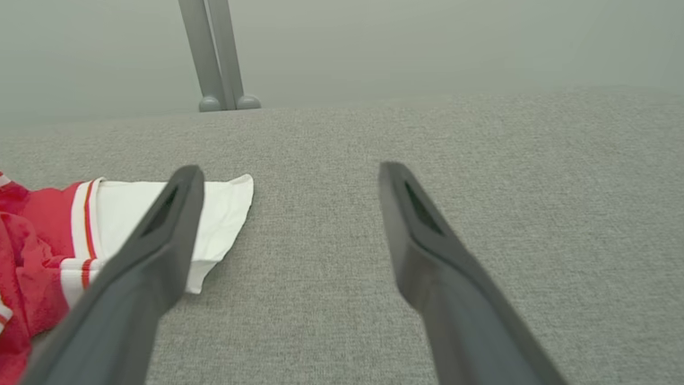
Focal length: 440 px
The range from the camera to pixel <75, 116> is 29 in.
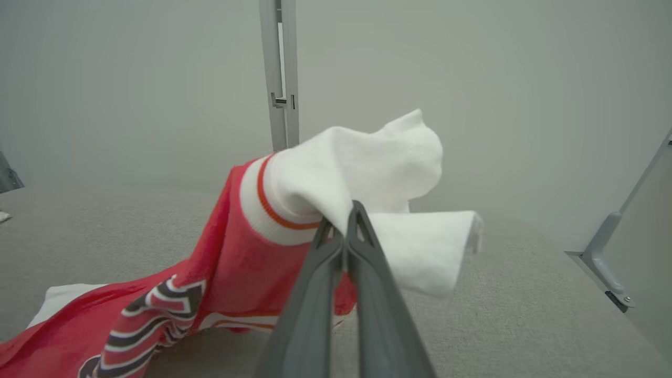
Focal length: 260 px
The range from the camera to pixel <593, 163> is 25 in.
